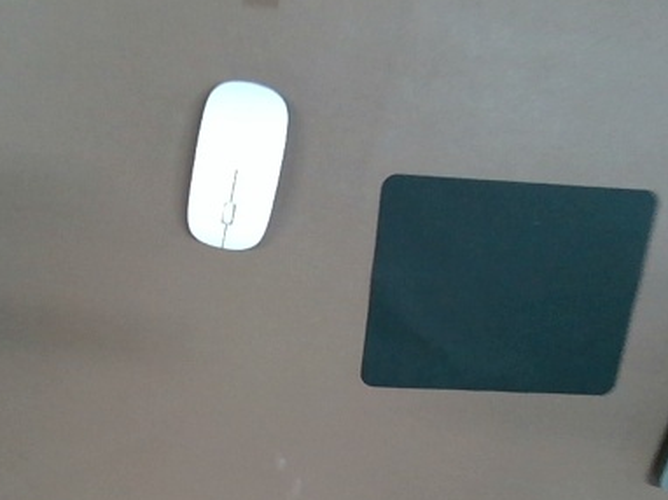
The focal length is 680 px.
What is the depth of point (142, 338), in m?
0.51
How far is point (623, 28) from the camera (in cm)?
45.8
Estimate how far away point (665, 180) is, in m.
0.49
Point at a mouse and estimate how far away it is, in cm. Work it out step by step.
Location: (242, 138)
Edge pixels: (222, 248), (252, 83)
Size in the image = √((252 - 222)² + (248 - 83)²) = 168 px
Real size ≈ 11.3 cm
Distance from the camera = focal length · real size / size in the image = 680 · 11.3 / 168 = 45.7 cm
